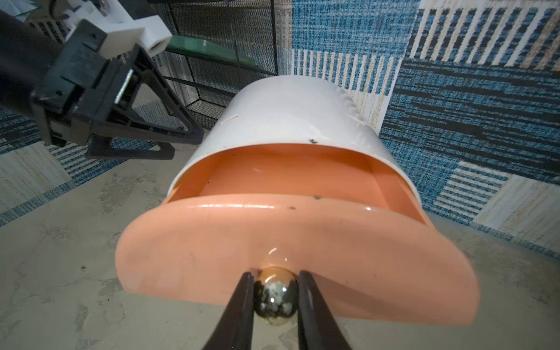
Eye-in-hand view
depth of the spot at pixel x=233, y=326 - 63 mm
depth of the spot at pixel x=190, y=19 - 530 mm
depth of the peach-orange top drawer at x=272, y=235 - 76 mm
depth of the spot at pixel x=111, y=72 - 136 mm
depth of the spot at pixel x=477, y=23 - 270 mm
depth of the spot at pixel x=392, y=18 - 315 mm
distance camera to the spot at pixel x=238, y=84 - 546 mm
